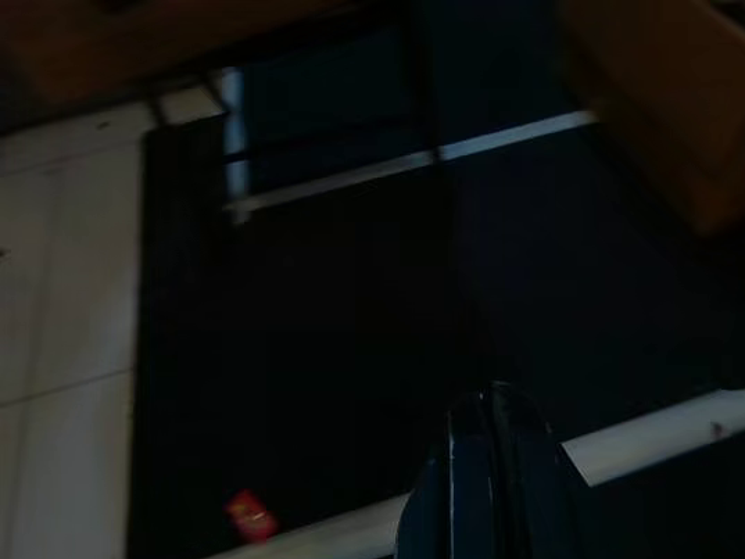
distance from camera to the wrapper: 75 cm
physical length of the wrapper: 7 cm
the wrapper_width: 5 cm
